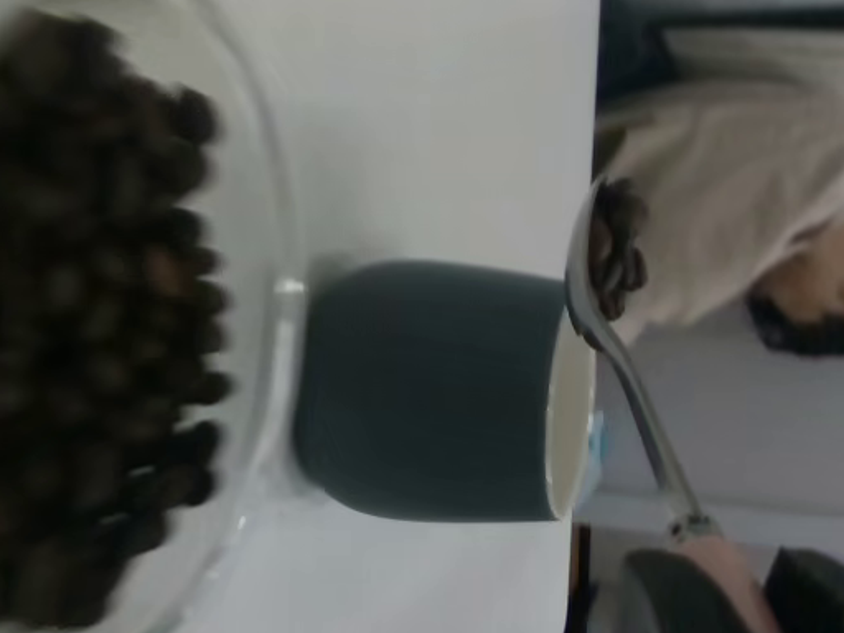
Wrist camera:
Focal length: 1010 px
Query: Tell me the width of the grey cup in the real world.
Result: about 8.5 centimeters
